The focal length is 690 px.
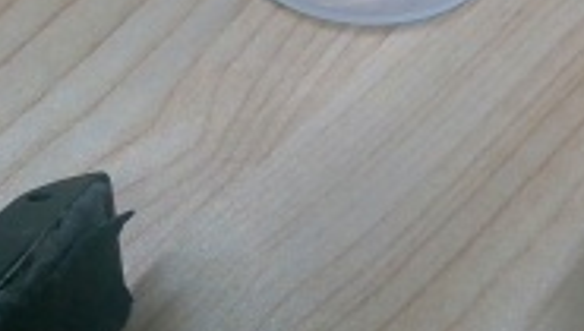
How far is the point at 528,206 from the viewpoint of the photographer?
0.351 feet

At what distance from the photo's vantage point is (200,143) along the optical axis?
116 millimetres

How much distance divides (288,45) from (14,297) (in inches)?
2.80

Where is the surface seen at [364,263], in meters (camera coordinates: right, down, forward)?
(0.011, 0.015, 0.104)

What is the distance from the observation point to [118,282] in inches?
3.66

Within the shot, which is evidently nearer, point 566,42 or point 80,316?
point 80,316

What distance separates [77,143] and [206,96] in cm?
2.3

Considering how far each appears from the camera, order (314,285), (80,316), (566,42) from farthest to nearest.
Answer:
(566,42) → (314,285) → (80,316)

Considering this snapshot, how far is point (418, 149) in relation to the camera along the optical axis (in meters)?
0.113

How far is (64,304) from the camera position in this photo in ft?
0.254

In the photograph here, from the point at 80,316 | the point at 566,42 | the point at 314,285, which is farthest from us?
the point at 566,42

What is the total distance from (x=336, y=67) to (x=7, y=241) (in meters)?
0.065

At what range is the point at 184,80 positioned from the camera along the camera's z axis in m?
0.122

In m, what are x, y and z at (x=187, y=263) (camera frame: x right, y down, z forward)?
(-0.016, 0.015, 0.105)

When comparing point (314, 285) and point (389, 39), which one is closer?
point (314, 285)

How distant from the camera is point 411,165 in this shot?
111 mm

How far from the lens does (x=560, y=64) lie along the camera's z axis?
0.395 ft

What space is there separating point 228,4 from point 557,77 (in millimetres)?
61

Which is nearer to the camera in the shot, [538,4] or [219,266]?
[219,266]

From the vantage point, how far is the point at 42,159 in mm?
116

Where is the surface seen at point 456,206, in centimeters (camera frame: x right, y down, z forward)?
(2.6, 0.7, 10.8)

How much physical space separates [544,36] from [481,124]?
23mm

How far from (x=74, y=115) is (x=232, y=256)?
0.126 feet
